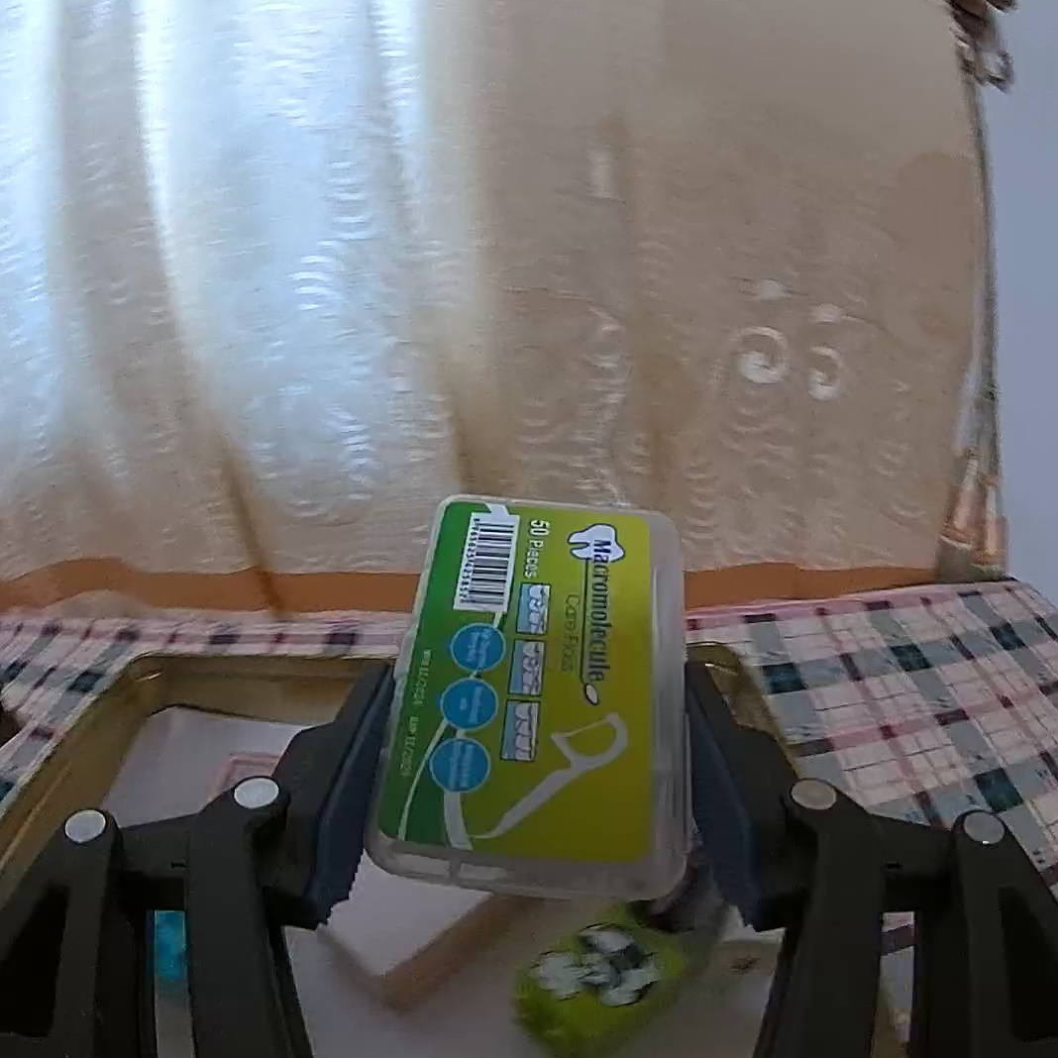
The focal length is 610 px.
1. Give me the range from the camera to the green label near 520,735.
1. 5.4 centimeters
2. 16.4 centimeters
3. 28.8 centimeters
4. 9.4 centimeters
4
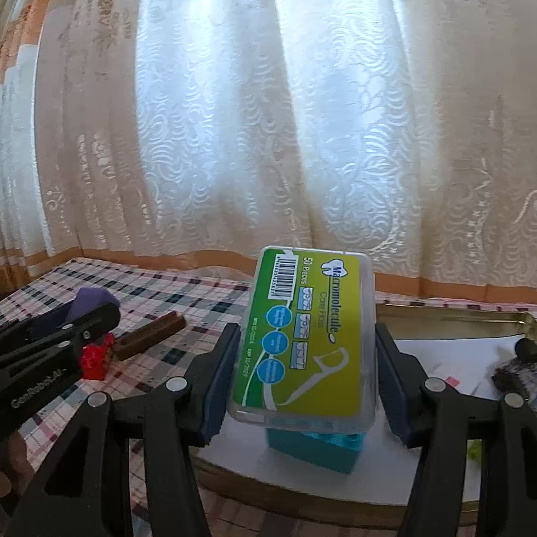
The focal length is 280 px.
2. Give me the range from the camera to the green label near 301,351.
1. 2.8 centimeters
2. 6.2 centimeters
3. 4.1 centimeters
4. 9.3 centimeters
4
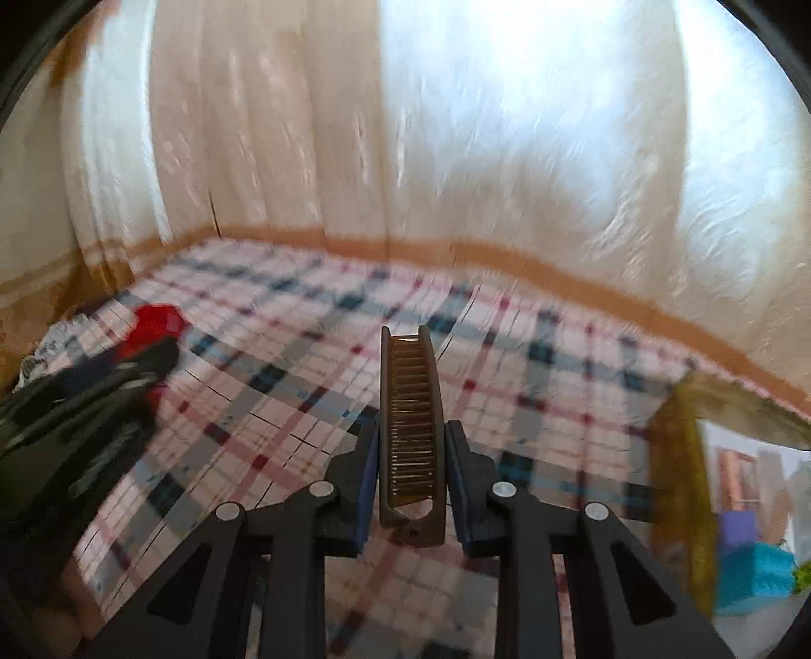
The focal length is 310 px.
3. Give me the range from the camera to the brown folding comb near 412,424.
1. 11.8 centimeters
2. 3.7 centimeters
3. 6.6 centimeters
1
